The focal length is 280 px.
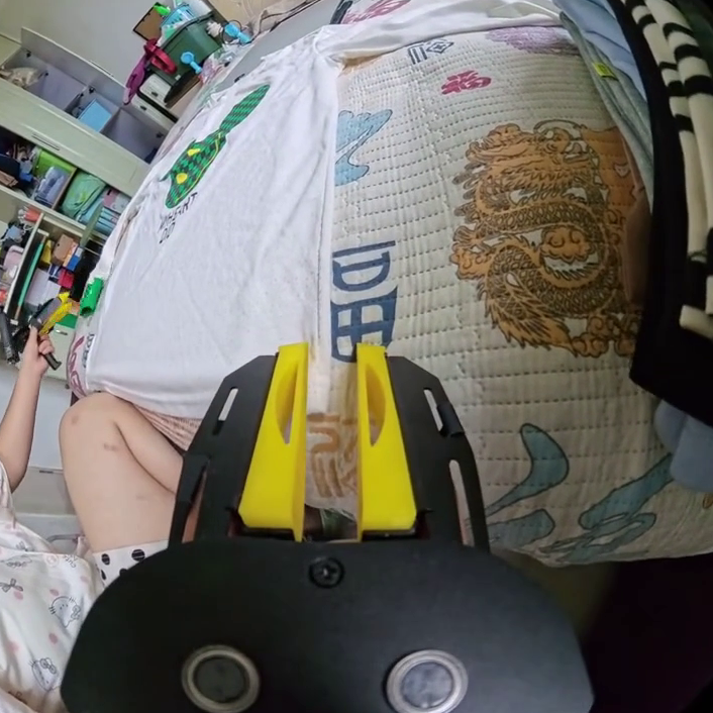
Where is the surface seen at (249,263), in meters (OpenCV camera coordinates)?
(-0.124, -0.111, 0.310)

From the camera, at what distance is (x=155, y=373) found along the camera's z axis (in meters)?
0.38

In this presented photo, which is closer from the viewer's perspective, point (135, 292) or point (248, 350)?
point (248, 350)

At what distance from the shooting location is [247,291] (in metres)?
0.30

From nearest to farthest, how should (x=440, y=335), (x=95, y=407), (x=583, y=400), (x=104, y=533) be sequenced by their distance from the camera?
1. (x=583, y=400)
2. (x=440, y=335)
3. (x=104, y=533)
4. (x=95, y=407)

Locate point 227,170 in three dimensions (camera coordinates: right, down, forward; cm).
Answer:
(-22.3, -33.4, 41.0)

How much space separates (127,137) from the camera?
7.408ft

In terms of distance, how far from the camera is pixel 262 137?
1.267 ft

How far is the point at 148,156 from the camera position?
8.809ft

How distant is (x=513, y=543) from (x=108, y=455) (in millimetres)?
604

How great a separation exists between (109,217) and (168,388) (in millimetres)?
3733

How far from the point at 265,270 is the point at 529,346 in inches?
10.43

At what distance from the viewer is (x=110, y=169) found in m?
2.08

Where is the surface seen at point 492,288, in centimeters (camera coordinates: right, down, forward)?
(10.1, -5.0, 19.4)

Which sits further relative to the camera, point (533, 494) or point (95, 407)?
point (95, 407)

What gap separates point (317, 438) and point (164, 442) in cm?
39.3

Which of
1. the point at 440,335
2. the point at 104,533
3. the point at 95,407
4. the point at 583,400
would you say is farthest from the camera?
the point at 95,407

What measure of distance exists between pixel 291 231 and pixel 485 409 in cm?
26.0

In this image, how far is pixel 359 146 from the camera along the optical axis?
0.948 feet

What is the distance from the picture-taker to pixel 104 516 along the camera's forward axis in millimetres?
312

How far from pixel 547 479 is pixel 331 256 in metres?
0.26

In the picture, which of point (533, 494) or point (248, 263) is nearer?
point (533, 494)

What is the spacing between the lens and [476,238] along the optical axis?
0.21 meters
